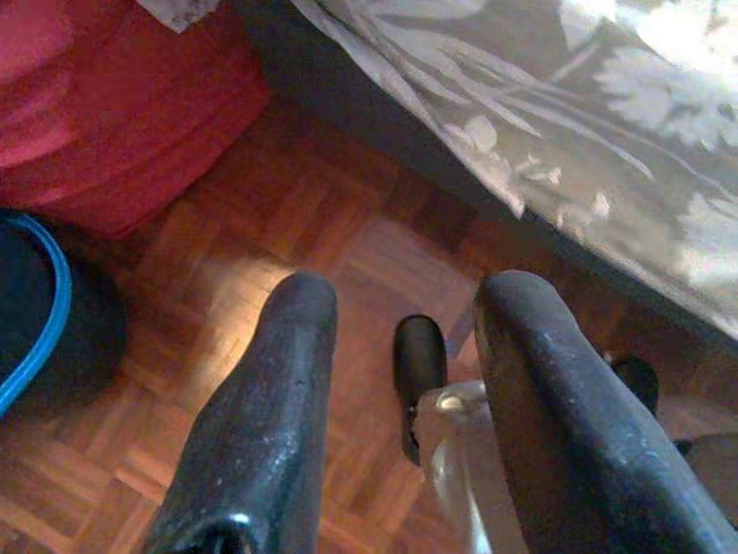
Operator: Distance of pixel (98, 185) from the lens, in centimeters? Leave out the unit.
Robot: 47.1
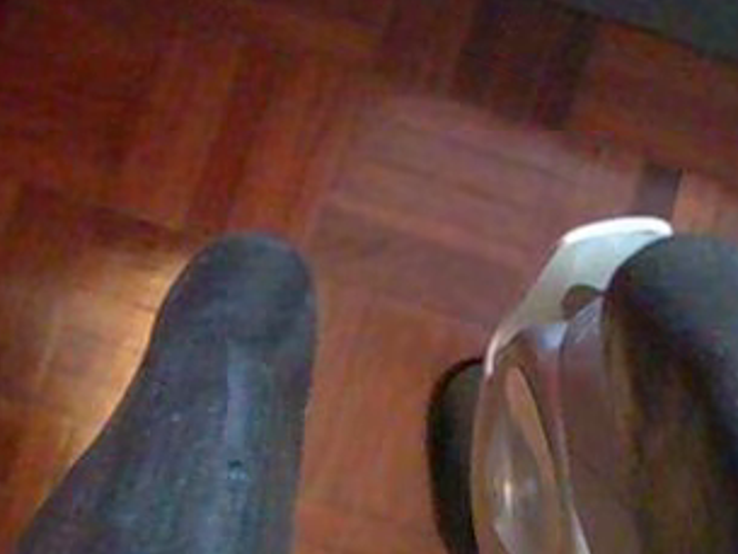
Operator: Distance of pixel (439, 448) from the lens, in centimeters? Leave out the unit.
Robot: 54.5
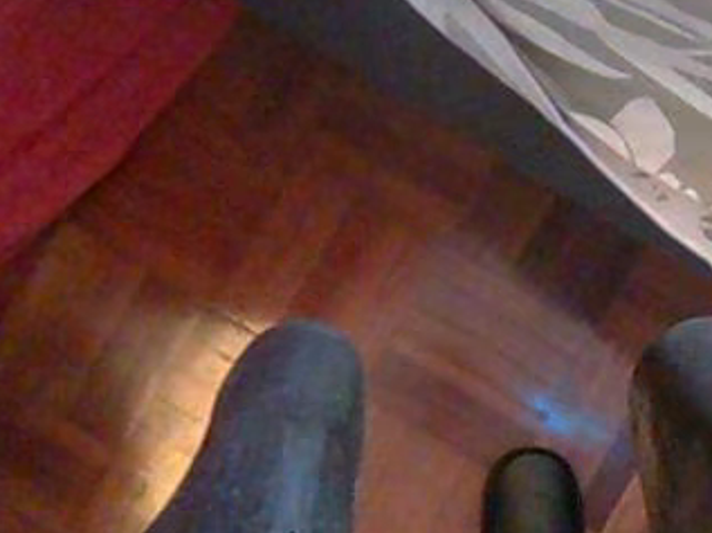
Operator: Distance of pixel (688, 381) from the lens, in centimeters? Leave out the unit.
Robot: 8.5
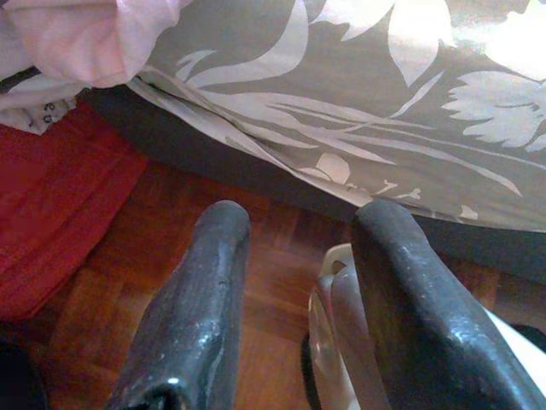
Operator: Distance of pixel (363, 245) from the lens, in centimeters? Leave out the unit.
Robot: 9.1
